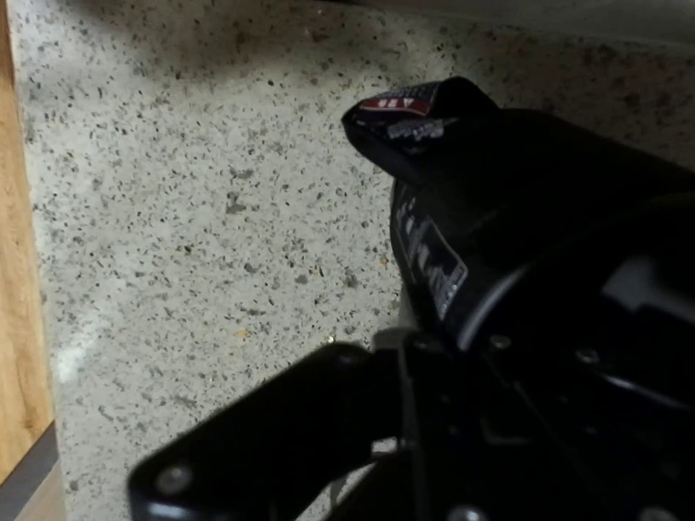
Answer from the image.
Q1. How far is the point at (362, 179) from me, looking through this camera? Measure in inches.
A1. The point at (362, 179) sits 11.7 inches from the camera.

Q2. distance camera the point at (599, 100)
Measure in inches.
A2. The camera is separated from the point at (599, 100) by 10.9 inches.

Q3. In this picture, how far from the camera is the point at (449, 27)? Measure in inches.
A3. Along the camera's viewing axis, the point at (449, 27) is 10.5 inches out.

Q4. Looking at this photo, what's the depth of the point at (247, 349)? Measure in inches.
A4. From the viewpoint of this photo, the point at (247, 349) is 13.6 inches away.

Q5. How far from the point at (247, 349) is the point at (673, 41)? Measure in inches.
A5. The point at (247, 349) lies at a distance from the point at (673, 41) of about 11.5 inches.

